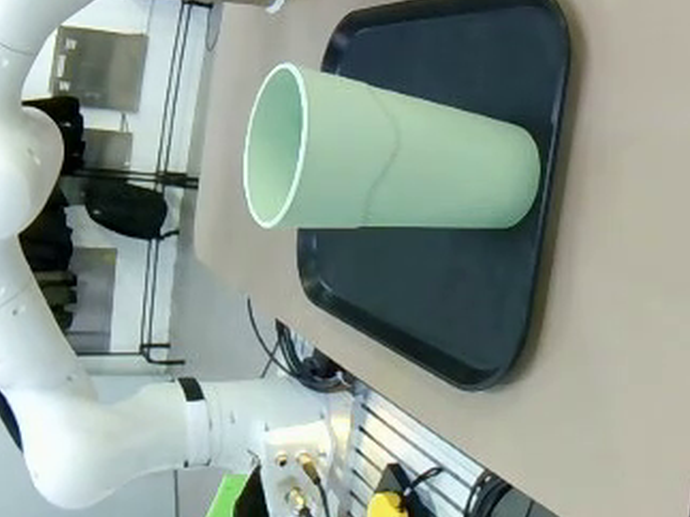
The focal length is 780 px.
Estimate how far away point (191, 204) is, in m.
4.18
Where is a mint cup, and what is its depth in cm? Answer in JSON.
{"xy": [345, 152], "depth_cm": 37.7}
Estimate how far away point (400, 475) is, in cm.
84.4
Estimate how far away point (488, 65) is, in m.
0.51
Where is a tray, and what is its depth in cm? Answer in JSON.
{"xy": [445, 295], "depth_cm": 54.5}
